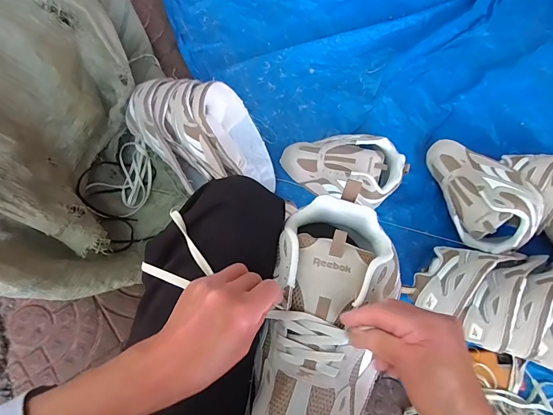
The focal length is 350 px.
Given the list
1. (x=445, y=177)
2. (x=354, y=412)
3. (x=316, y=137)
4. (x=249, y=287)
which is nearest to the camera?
(x=249, y=287)

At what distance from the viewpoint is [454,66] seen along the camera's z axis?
0.851m

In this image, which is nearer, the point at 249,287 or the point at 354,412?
the point at 249,287

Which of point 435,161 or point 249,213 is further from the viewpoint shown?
point 435,161

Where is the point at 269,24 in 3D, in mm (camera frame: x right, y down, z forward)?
(-17, -436, 825)

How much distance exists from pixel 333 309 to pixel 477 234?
1.641 feet

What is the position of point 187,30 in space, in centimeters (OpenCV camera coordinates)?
(-21.2, -41.8, 81.2)

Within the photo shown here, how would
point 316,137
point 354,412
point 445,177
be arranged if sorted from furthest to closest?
1. point 316,137
2. point 445,177
3. point 354,412

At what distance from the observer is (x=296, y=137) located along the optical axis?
2.569ft

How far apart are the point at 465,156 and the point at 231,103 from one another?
48.9 centimetres

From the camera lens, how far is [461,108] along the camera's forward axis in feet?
2.688

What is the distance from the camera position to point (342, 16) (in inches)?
34.01

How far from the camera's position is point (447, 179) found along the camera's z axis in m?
0.709

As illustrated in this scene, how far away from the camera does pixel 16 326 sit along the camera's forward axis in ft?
2.146

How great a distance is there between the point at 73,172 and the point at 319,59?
1.944ft

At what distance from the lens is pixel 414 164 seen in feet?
2.579

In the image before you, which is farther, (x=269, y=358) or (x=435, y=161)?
(x=435, y=161)

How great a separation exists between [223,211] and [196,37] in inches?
25.63

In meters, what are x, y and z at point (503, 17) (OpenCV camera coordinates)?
(0.563, -0.471, 0.877)

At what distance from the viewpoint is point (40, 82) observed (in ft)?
1.867

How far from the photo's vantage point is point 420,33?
0.859 m

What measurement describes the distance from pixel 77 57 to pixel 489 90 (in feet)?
2.904

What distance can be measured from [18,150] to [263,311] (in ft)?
1.531
